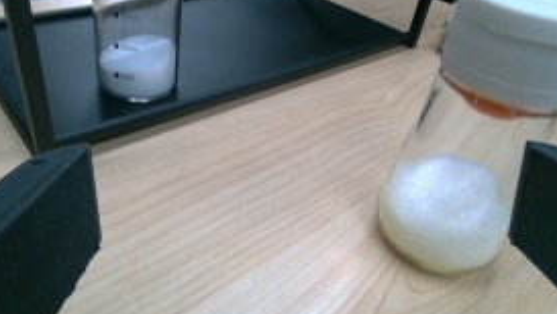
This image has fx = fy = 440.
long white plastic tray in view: No
measured depth of pixel (311,98): 389 mm
closer to viewer pixel (325,37) vs pixel (476,123): Pixel (476,123)
